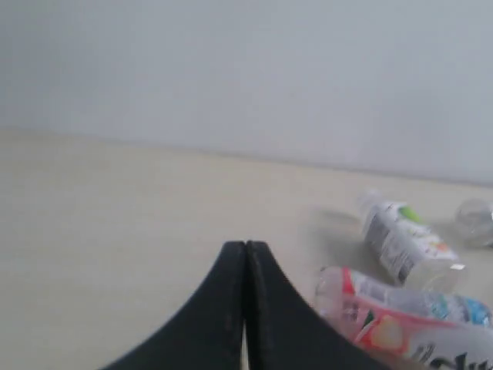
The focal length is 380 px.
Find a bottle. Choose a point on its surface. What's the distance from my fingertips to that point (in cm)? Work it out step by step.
Where the fingertips would meet: at (250, 269), depth ≈ 12.0 cm
Bottle: at (414, 256), depth ≈ 41.5 cm
Ahead = object depth − fingertip depth = 41.5 − 12.0 = 29.5 cm
Right of the fingertips ≈ 18.2 cm
Down from the fingertips ≈ 6.4 cm
Straight-line distance = √(ahead² + right² + down²) = √(29.5² + 18.2² + 6.4²) = 35.2 cm
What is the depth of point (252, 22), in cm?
61.3
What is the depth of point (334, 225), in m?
0.553
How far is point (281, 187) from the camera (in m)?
0.637
